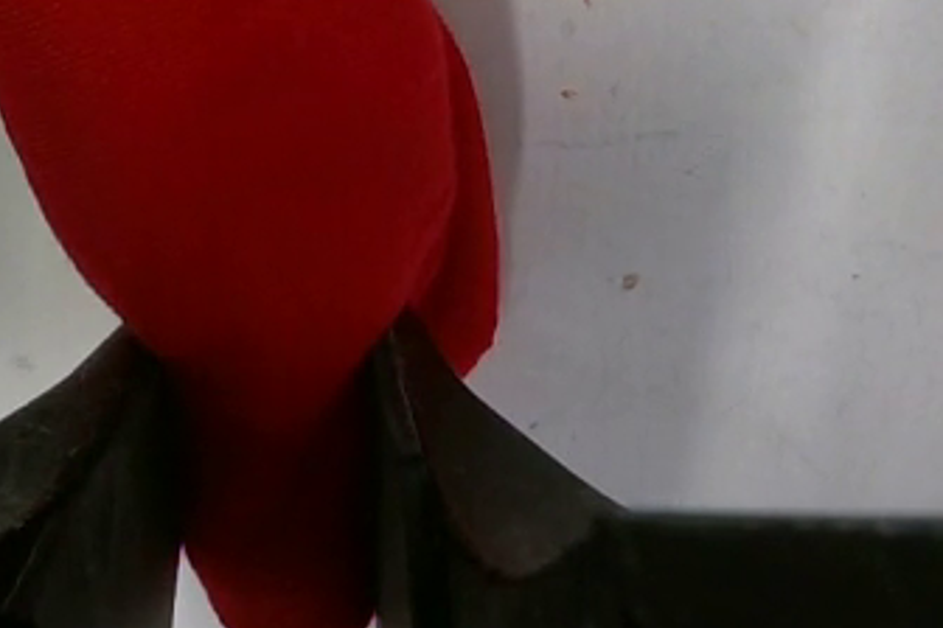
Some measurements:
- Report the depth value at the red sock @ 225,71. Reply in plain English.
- Somewhere near 4.1 in.
